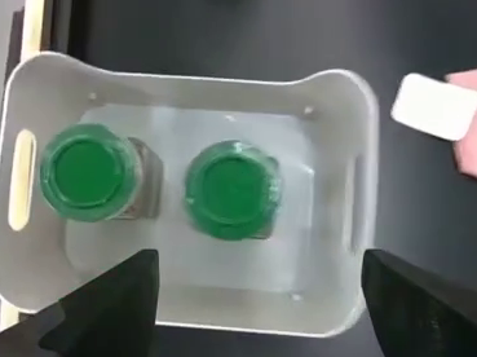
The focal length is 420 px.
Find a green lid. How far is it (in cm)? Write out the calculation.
Position in the image: (234, 181)
Opposite edges: (232, 141), (232, 239)
Size in the image = 239 − 141 = 98 px
Physical size ≈ 4.3 cm
Distance from the camera = focal length × physical size / size in the image = 420 × 4.3 / 98 = 18.4 cm
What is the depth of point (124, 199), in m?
0.19
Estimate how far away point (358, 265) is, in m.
0.21
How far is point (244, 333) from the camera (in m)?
0.29
